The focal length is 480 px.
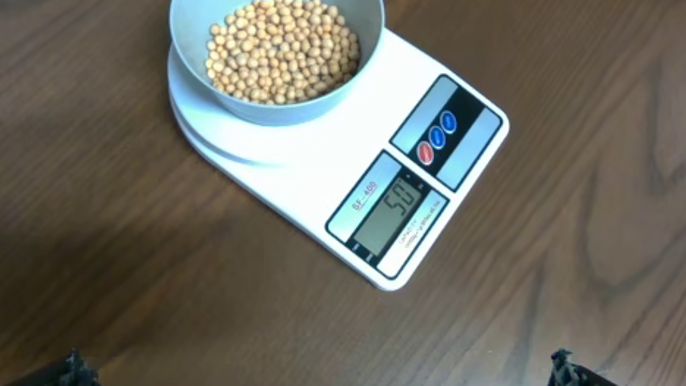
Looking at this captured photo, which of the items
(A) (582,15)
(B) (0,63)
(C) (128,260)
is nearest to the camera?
(C) (128,260)

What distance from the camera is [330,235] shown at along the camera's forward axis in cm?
29.5

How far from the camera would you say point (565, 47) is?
1.268 feet

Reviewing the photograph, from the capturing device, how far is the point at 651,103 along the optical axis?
375 mm

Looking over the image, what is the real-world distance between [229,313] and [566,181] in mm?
251

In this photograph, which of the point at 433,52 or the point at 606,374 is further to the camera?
the point at 433,52

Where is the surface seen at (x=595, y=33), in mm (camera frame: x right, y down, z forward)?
(202, -127, 394)

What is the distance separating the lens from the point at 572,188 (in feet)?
1.130

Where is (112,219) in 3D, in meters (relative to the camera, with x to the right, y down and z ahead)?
(-0.153, 0.018, 0.308)

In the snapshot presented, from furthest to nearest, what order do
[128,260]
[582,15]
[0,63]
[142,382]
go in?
[582,15] > [0,63] > [128,260] > [142,382]

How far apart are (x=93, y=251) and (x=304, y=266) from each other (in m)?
0.137

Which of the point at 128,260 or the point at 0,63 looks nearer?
the point at 128,260

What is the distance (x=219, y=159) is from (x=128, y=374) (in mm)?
144

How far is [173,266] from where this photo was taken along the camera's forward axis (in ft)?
0.988

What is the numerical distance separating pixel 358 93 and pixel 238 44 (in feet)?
0.273

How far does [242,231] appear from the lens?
1.026 feet

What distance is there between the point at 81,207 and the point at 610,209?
364mm

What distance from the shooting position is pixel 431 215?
31.1 cm

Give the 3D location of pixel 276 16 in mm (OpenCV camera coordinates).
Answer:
(-44, -114, 316)

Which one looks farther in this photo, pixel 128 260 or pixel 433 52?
pixel 433 52

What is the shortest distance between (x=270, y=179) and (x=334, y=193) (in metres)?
0.042

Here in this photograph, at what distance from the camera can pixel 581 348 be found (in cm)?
30.5

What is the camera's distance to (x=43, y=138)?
32.4 cm
